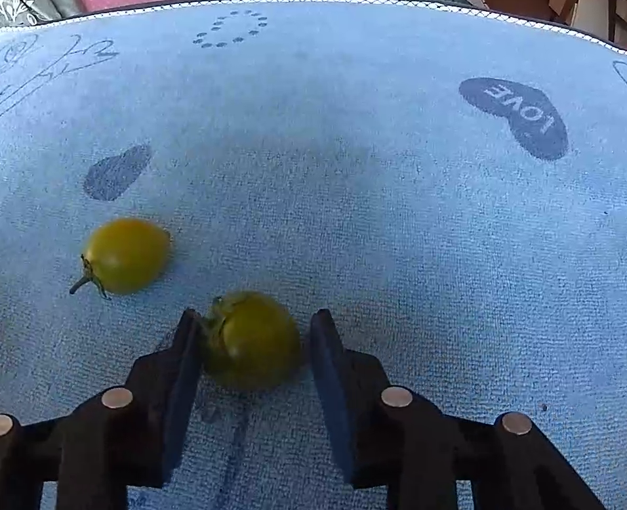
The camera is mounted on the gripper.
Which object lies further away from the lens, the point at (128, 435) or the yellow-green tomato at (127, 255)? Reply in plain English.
The yellow-green tomato at (127, 255) sits farther back.
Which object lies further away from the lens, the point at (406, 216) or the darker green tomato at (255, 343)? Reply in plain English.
The point at (406, 216) sits farther back.
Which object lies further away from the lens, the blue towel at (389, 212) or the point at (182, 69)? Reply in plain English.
The point at (182, 69) sits farther back.
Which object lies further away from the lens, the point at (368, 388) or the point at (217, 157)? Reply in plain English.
The point at (217, 157) sits farther back.
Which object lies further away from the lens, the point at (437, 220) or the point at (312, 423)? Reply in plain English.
The point at (437, 220) sits farther back.
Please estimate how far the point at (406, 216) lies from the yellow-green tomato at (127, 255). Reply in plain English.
Best guess: 0.107 m.
